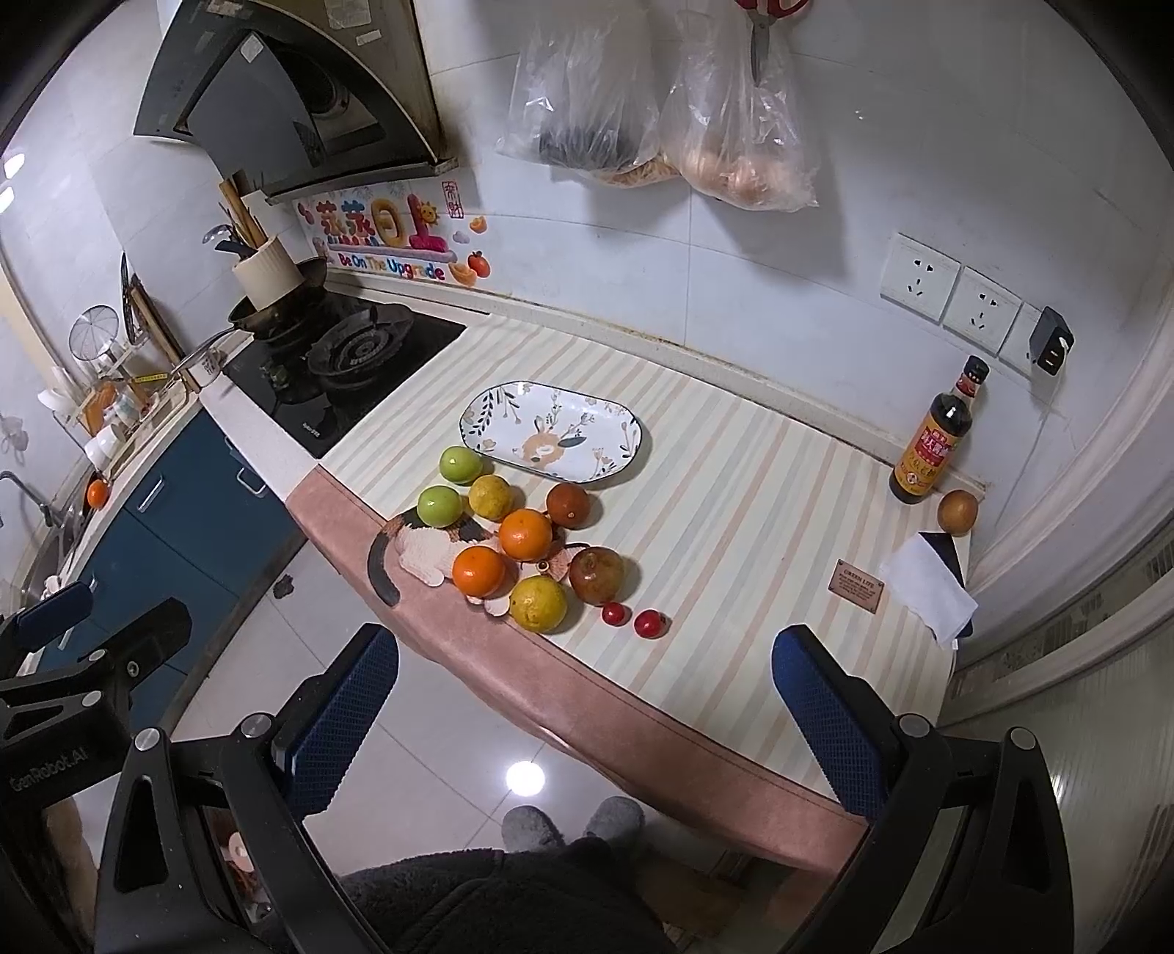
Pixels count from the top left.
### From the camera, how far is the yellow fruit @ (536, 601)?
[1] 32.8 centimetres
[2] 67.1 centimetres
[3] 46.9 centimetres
3

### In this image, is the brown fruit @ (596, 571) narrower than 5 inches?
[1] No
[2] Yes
2

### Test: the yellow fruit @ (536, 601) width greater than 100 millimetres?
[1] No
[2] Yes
1

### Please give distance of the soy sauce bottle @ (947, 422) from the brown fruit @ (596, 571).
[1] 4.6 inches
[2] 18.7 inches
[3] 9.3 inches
2

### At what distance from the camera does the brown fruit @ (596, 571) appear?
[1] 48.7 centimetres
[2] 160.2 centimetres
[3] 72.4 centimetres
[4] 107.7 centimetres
1

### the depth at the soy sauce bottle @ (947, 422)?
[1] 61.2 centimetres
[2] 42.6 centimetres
2

